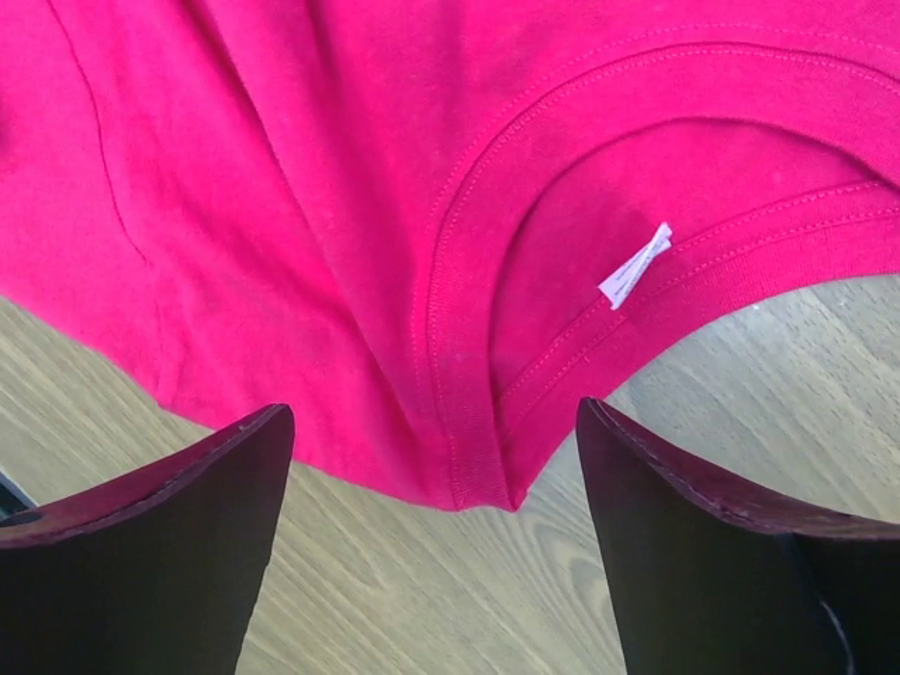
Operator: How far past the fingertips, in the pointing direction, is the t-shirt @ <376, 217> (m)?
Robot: 0.063 meters
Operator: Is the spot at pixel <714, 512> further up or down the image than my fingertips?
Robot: down
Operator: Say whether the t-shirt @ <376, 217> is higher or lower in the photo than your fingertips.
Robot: higher
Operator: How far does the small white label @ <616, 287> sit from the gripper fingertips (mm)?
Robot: 72 millimeters
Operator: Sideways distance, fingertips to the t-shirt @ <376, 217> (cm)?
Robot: left: 1.9 centimeters
